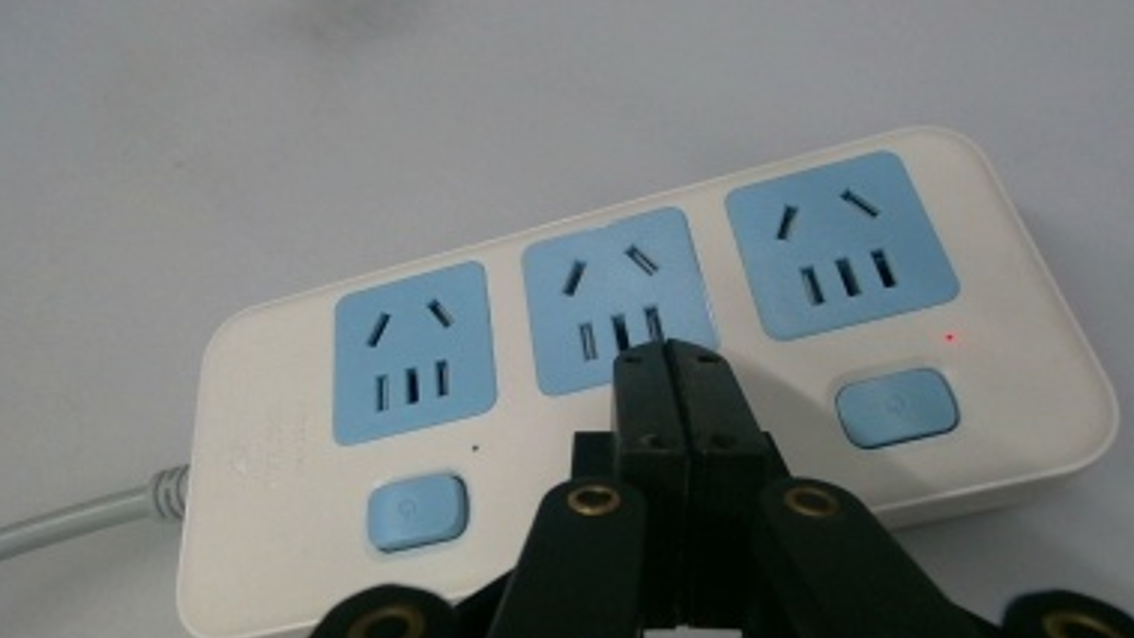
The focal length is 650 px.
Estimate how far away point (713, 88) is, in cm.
17.4
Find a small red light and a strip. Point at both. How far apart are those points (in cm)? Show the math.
Small red light: pixel (949, 336), depth ≈ 10.7 cm
Strip: pixel (264, 438), depth ≈ 12.9 cm
Difference in the image plane ≈ 12.6 cm
Depth difference = 12.9 − 10.7 = 2.2 cm
Total distance = √(difference in the image plane² + depth difference²) = √(12.6² + 2.2²) = 12.8 cm
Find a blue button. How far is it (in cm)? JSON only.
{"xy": [417, 513], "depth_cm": 11.4}
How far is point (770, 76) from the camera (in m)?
0.17
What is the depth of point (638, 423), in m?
0.08
